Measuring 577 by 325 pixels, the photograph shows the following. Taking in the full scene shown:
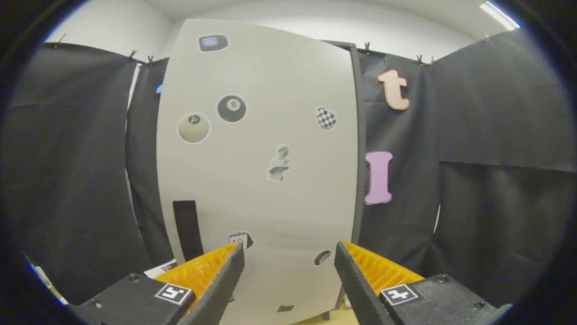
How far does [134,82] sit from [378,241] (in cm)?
169.6

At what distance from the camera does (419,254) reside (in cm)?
89.5

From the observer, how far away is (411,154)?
0.907 meters

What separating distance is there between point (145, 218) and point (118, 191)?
24.3 centimetres

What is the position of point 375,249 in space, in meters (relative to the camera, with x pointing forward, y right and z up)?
(0.922, 0.482, -0.544)

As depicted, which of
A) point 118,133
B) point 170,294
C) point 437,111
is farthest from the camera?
point 437,111

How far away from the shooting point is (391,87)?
2.982 ft

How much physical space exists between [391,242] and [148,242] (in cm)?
137.5

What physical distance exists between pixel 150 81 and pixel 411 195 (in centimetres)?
160.0

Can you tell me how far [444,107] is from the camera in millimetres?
837

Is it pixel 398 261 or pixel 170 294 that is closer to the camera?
pixel 170 294

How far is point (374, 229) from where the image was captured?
0.915 meters

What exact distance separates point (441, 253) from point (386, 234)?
0.413m

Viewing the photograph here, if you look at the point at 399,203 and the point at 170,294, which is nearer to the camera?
the point at 170,294

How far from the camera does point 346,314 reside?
0.487 metres

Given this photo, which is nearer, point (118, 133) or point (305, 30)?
point (118, 133)

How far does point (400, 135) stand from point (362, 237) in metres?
0.639

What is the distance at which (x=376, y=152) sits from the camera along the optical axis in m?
0.903

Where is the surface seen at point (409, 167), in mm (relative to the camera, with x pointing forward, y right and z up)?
(907, 632, -24)

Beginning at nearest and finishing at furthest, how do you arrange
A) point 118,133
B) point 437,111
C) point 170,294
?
point 170,294, point 118,133, point 437,111

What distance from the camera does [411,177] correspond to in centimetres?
90.6

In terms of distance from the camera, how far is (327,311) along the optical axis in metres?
0.484

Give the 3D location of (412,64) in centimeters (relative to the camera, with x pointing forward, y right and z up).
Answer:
(91.8, 77.5, 71.8)
